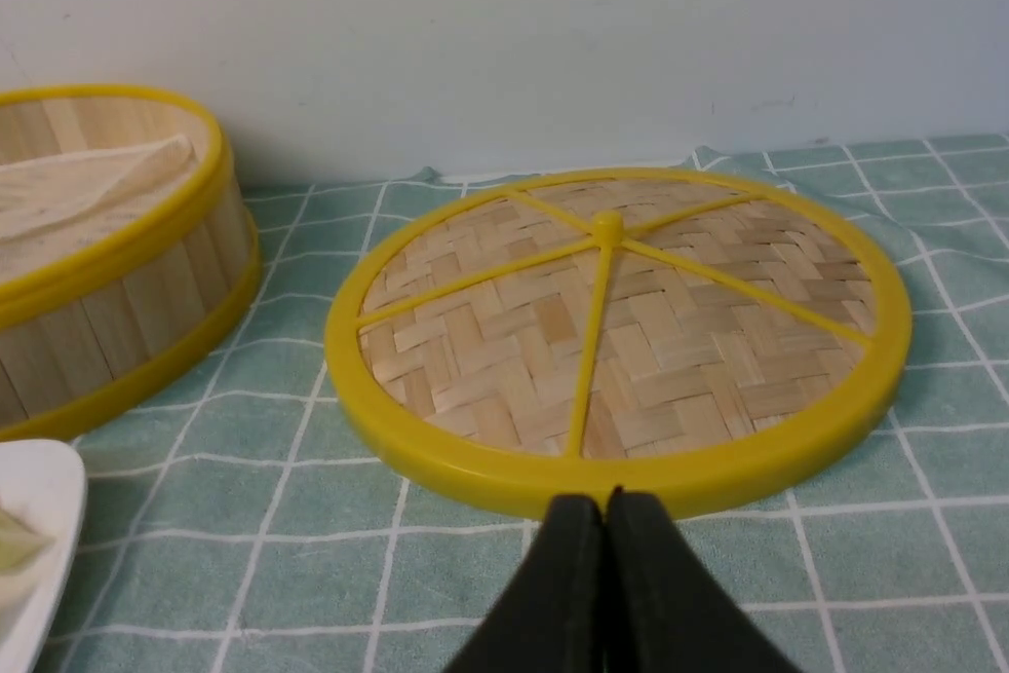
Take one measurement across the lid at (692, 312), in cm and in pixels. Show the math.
Real size ~ 23.5 cm
Edges: (356, 331), (905, 300)
Size in pixels = sqrt((905 - 356)**2 + (331 - 300)**2) = 550 px
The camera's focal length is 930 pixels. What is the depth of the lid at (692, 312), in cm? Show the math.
Depth = focal length * real size / size in pixels = 930 * 23.5 / 550 = 39.7 cm
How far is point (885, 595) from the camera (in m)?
0.29
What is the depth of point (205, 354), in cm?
41.7
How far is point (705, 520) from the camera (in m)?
0.32
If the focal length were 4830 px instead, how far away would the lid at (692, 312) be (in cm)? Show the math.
Depth = focal length * real size / size in pixels = 4830 * 23.5 / 550 = 206.4 cm
